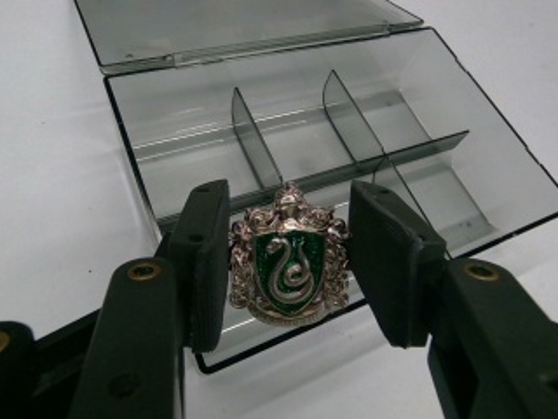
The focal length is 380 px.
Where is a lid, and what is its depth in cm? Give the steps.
Position in the image: (149, 34)
Edges: (89, 36), (377, 36)
Size in the image = 377 − 89 = 288 px
Actual size ≈ 14.6 cm
Depth = focal length × actual size / size in the image = 380 × 14.6 / 288 = 19.3 cm
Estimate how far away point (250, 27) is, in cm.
20.8
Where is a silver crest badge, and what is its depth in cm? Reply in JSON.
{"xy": [286, 254], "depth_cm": 9.0}
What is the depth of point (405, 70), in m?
0.236
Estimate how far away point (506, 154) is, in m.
0.193
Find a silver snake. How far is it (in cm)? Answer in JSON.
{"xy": [297, 274], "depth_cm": 9.1}
